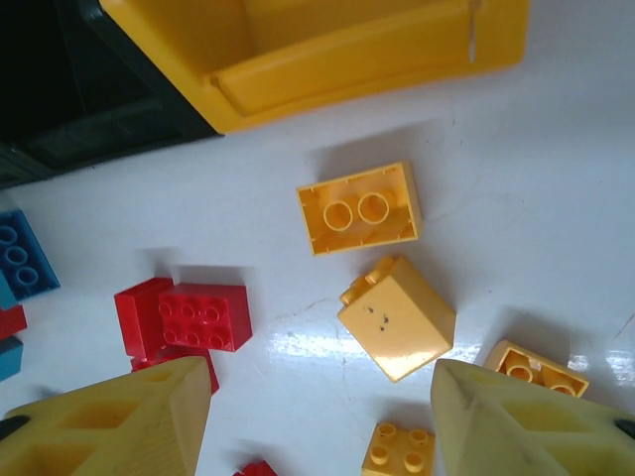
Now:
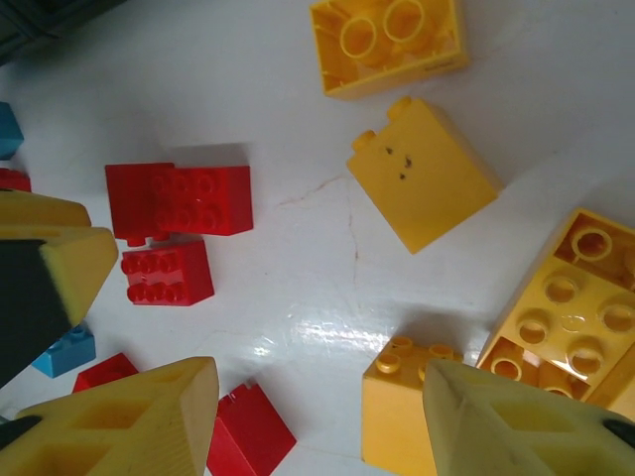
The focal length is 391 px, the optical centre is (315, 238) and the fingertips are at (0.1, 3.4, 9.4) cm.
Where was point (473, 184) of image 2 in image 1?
[434, 339]
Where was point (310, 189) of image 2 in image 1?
[301, 307]
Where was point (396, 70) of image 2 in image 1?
[370, 245]
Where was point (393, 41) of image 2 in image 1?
[366, 222]
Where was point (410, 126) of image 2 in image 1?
[385, 294]
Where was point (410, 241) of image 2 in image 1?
[391, 374]
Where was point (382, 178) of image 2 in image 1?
[366, 328]
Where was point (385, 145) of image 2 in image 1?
[367, 305]
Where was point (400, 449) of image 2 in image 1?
out of view
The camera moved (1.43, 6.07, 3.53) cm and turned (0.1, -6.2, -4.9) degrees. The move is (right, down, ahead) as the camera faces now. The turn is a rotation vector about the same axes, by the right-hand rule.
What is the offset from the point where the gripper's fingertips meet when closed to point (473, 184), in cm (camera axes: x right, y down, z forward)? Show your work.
In image 1: (434, 339)
Lens distortion: small
Without the rotation = (434, 339) rotated by (-0.1, 6.2, 4.9) degrees = (472, 356)
Shift in y = 356 - 184 = 172 px
Pixels from centre = 356 - 238 = 118 px
Depth = (focal length * move down - pixels from centre * move ahead) / shift = (391 * 6.07 - 118 * 3.53) / 172 = (2373.37 - 416.54) / 172 = 1956.83 / 172 = 11.4 cm
Right of the camera = (x - centre x) * depth / focal length = (473 - 315) * 11.4 / 391 = 4.6 cm
Down from the camera = (y - centre y) * depth / focal length = (184 - 238) * 11.4 / 391 = -1.6 cm
From the fingertips = (right, down, depth) - fingertips = (4.6, -1.6, 11.4) - (0.1, 3.4, 9.4) = (4.5, -5.0, 2.0) cm
Would the fingertips close on that exact spot? no
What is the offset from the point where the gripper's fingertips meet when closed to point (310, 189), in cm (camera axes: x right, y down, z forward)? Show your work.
In image 1: (301, 307)
Lens distortion: small
Without the rotation = (301, 307) rotated by (-0.1, 6.2, 4.9) degrees = (337, 308)
Shift in y = 308 - 189 = 119 px
Pixels from centre = 308 - 238 = 70 px
Depth = (focal length * move down - pixels from centre * move ahead) / shift = (391 * 6.07 - 70 * 3.53) / 119 = (2373.37 - 247.1) / 119 = 2126.27 / 119 = 17.9 cm
Right of the camera = (x - centre x) * depth / focal length = (310 - 315) * 17.9 / 391 = -0.2 cm
Down from the camera = (y - centre y) * depth / focal length = (189 - 238) * 17.9 / 391 = -2.2 cm
From the fingertips = (right, down, depth) - fingertips = (-0.2, -2.2, 17.9) - (0.1, 3.4, 9.4) = (-0.3, -5.6, 8.5) cm
Would the fingertips close on that exact spot? no
